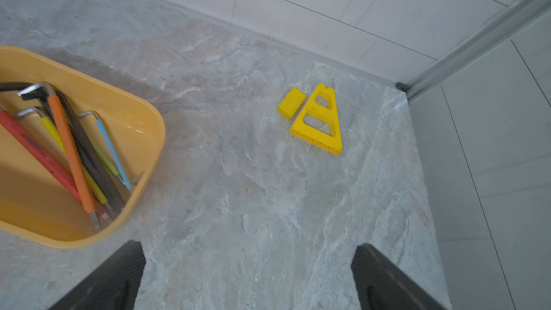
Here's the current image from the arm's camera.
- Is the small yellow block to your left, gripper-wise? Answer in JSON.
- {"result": false}
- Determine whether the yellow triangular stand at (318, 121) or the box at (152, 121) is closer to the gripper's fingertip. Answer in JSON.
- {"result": "box"}
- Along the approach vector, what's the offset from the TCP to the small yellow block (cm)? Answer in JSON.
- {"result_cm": 32.7}
